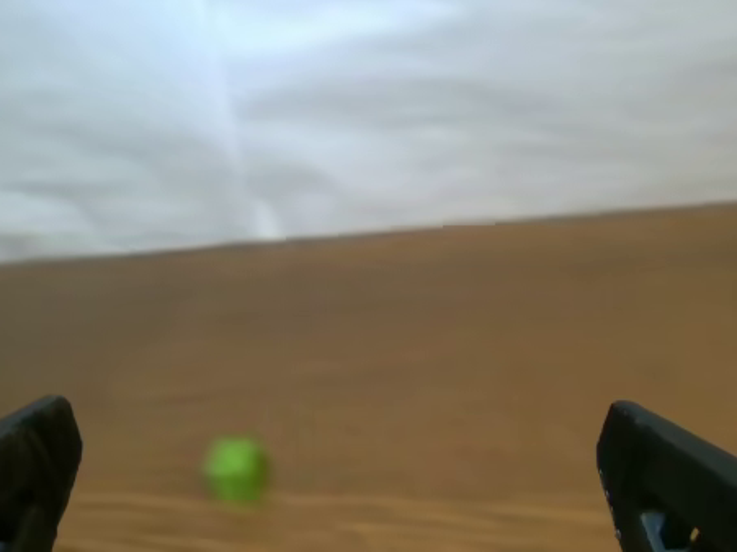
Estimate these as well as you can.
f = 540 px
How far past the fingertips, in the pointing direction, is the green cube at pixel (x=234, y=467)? Roughly 12.8 centimetres.
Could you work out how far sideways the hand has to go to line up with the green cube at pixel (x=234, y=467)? Should be 7.2 centimetres left.
